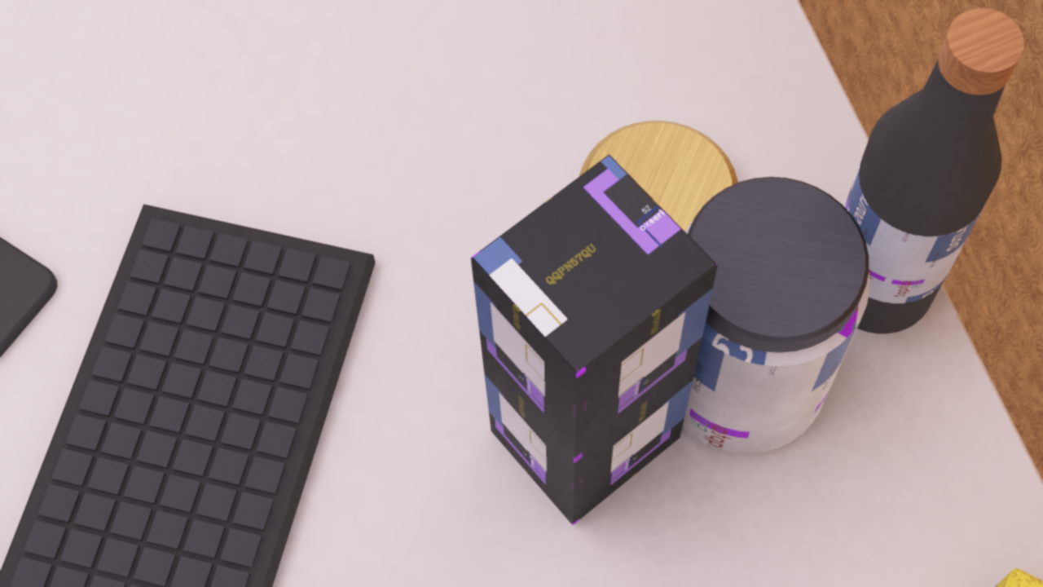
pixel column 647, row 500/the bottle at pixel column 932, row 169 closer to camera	the bottle at pixel column 932, row 169
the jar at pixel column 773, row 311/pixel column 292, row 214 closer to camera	the jar at pixel column 773, row 311
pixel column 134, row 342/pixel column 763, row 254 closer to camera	pixel column 763, row 254
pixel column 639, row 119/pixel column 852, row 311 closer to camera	pixel column 852, row 311
